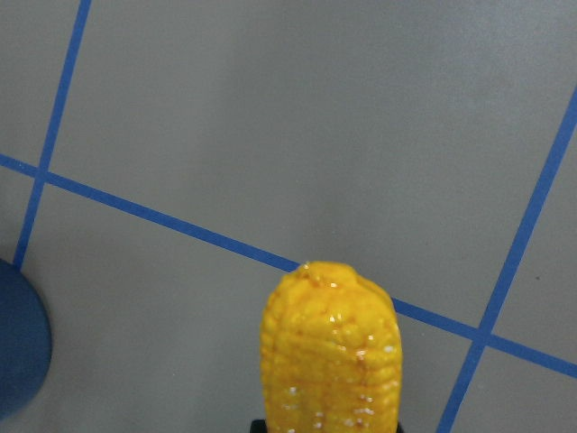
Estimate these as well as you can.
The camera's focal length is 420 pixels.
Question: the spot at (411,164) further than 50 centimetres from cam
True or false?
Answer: False

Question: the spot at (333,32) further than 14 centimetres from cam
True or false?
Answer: True

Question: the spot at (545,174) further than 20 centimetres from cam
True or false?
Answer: True

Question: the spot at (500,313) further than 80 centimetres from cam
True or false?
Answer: False

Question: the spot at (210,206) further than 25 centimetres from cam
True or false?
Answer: True

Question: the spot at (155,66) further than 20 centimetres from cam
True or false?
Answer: True

